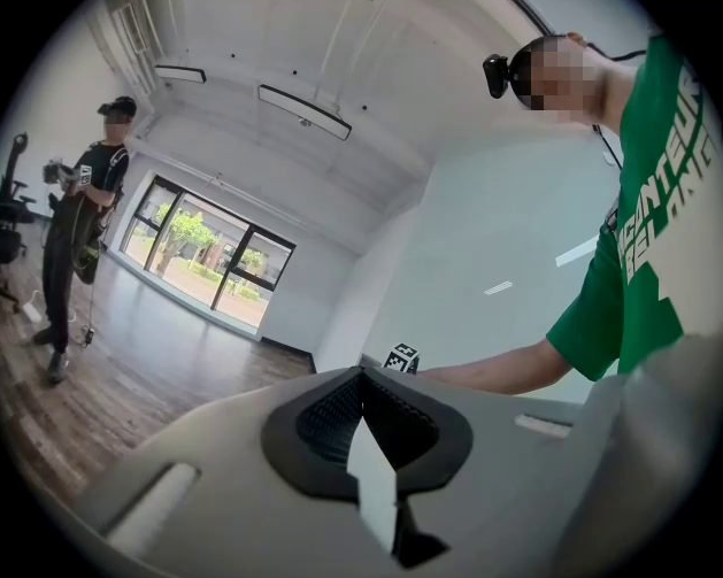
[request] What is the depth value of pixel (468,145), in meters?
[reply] 1.381 meters
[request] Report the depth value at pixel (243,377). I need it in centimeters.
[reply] 156.7 centimeters
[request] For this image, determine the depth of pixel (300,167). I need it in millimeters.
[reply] 2645 millimeters
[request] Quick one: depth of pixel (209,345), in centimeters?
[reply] 170.9 centimeters
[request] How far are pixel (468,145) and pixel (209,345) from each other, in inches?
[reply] 151.3 inches
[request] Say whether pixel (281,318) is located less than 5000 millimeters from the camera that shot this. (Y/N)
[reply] Y
